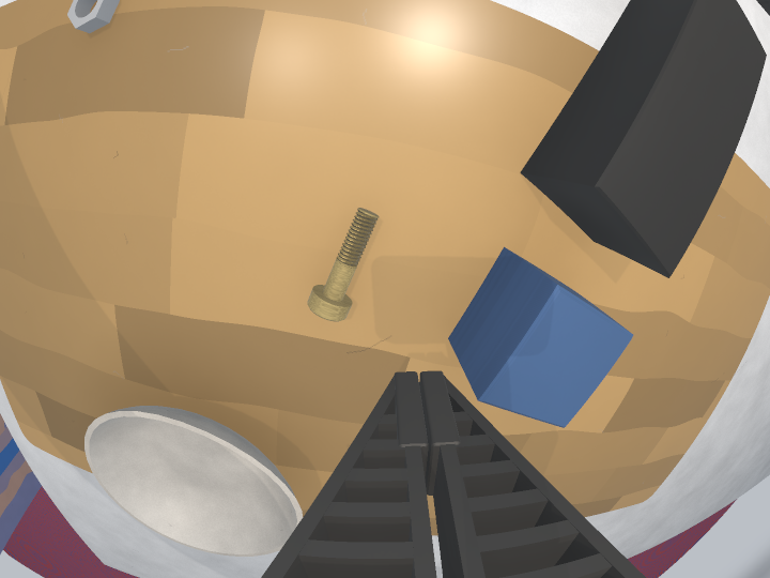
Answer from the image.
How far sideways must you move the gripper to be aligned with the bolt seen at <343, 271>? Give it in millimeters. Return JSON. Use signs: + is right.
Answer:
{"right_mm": -23}
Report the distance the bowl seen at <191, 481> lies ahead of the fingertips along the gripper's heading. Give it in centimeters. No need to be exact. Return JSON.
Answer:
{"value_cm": 3}
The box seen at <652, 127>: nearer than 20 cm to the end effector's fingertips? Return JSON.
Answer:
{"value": true}
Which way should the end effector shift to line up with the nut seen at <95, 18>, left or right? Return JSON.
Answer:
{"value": "left"}
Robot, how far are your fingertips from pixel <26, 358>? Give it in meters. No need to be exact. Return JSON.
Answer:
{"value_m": 0.22}
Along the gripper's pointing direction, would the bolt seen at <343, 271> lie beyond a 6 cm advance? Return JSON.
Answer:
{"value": false}
